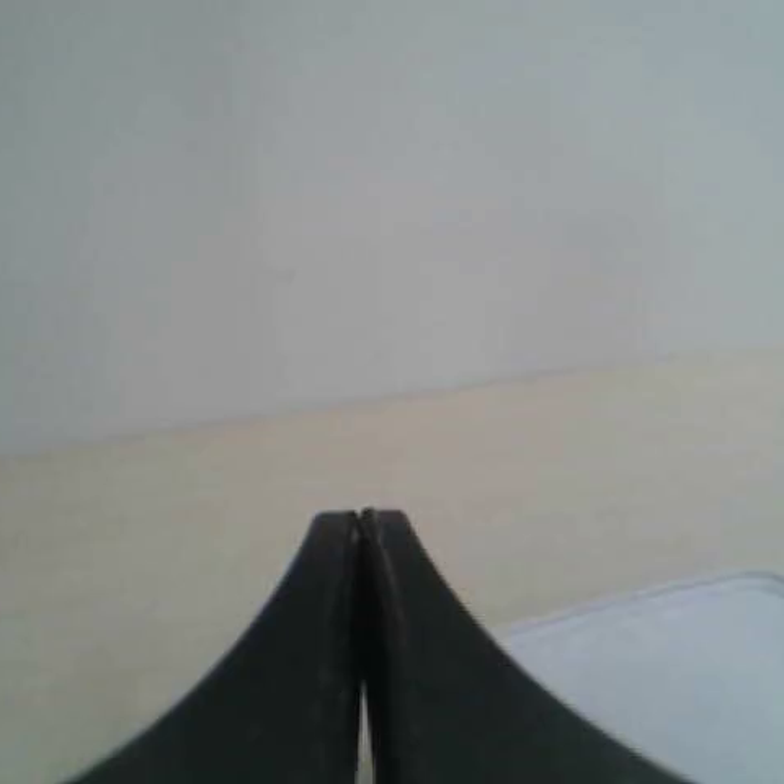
The in-plane displacement between the gripper axis and the white container at (698,652) amounts to 7.0 inches to the right and 8.7 inches down.
Moving straight along its axis, the tool tip reaches the level of the white container at (698,652) after 9.4 inches.
